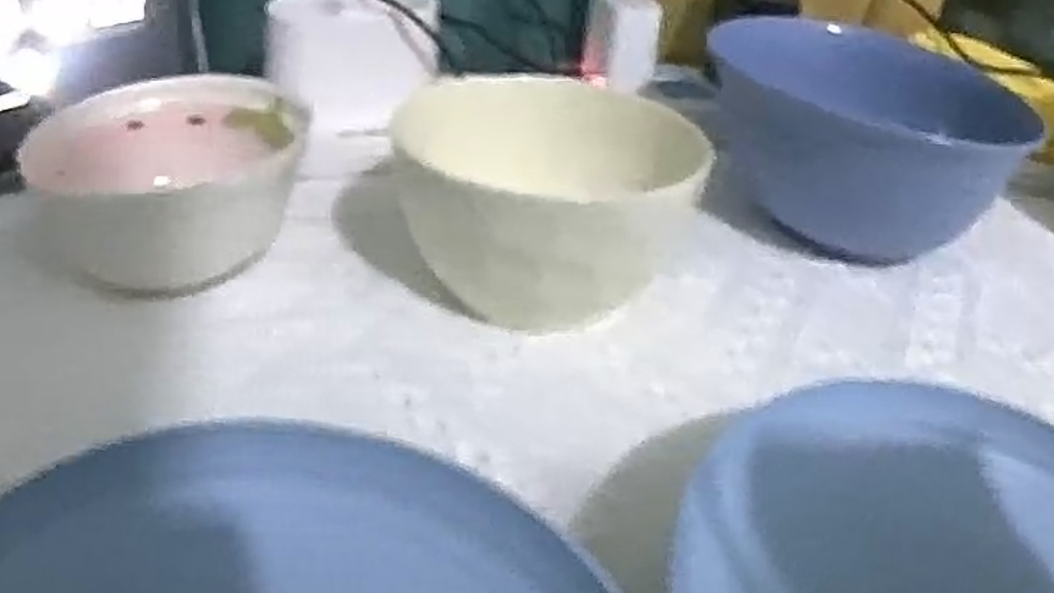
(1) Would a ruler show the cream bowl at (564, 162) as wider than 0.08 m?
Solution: Yes.
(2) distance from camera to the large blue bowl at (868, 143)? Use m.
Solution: 0.321 m.
